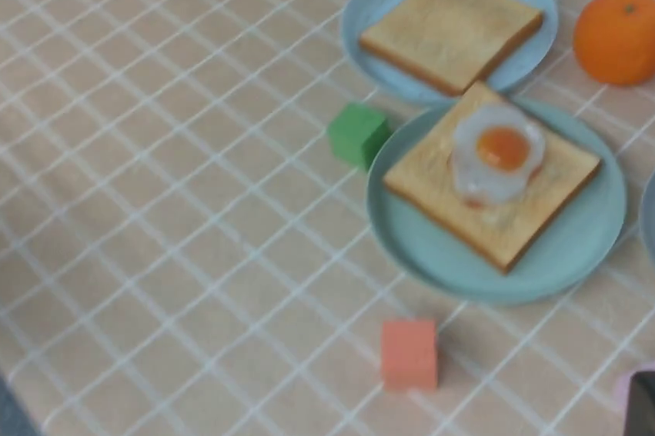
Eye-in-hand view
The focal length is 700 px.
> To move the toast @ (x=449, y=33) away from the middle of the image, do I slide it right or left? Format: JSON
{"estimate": "right"}
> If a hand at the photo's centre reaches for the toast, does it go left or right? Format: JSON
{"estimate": "right"}
